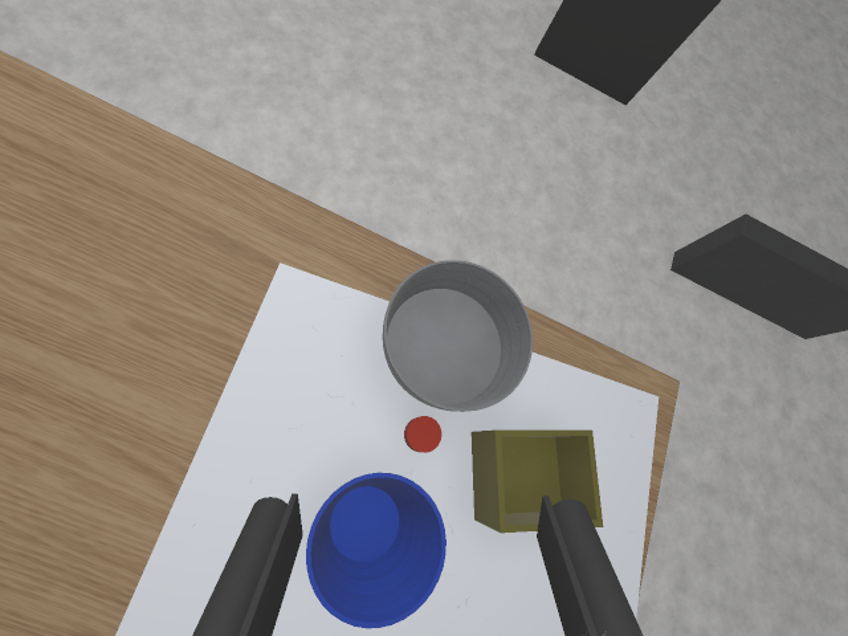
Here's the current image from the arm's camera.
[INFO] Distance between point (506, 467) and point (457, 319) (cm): 14.4 centimetres
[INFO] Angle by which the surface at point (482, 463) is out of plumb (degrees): 0°
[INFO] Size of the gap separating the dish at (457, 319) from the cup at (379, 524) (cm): 6.4 centimetres
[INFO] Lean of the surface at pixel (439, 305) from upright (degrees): 90°
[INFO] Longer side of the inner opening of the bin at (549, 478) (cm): 7.8 centimetres
